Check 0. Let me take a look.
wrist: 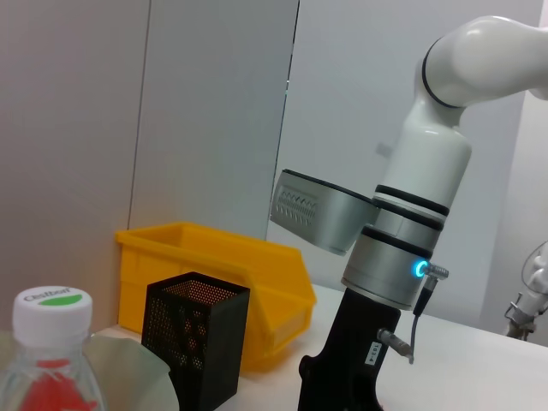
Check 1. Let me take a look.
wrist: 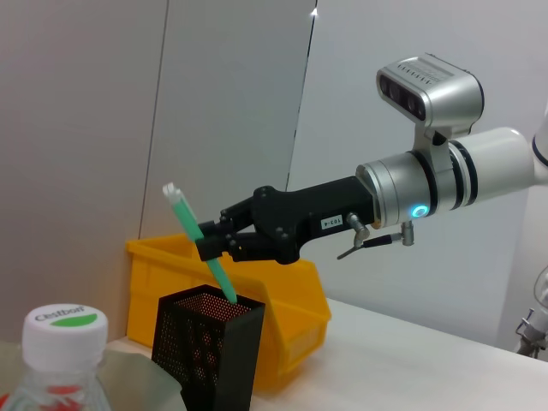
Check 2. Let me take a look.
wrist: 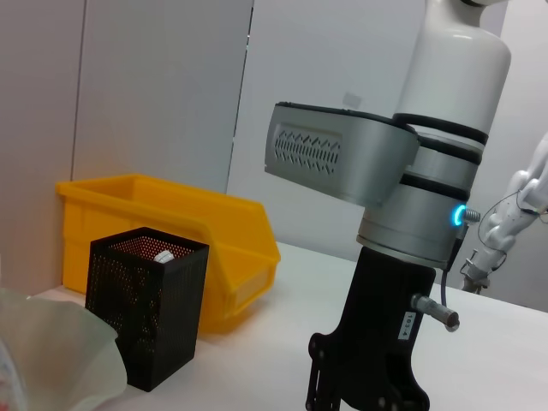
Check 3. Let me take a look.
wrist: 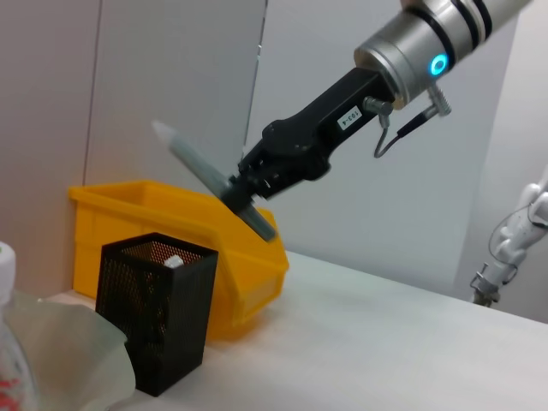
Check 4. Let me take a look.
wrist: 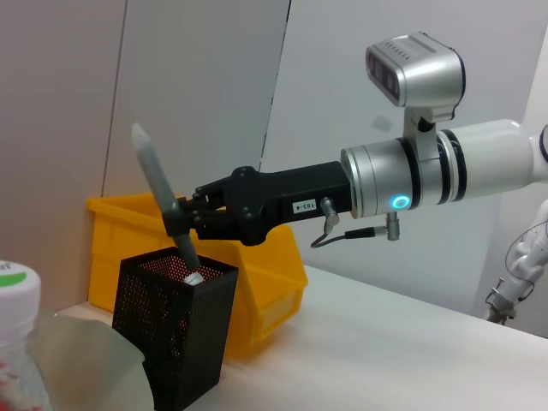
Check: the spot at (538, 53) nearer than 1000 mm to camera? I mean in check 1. yes
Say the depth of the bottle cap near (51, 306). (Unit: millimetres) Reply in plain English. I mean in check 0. Maybe 222 mm.
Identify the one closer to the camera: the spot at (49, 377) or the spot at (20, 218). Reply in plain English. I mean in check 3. Going with the spot at (49, 377).
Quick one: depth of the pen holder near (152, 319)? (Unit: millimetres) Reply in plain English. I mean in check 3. It's roughly 412 mm from the lens.
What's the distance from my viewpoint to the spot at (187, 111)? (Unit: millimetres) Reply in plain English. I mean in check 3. 744 mm.
